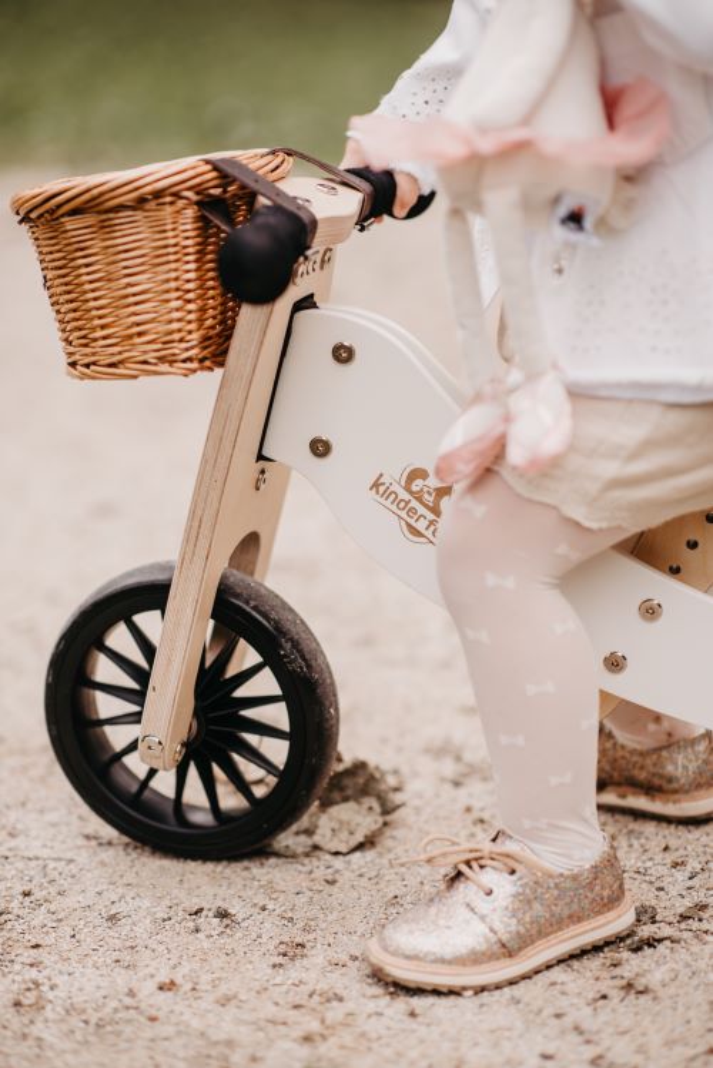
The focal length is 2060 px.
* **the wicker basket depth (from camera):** 1.21 m
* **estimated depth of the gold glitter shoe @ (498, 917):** 1.22 m
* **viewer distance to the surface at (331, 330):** 1.28 m
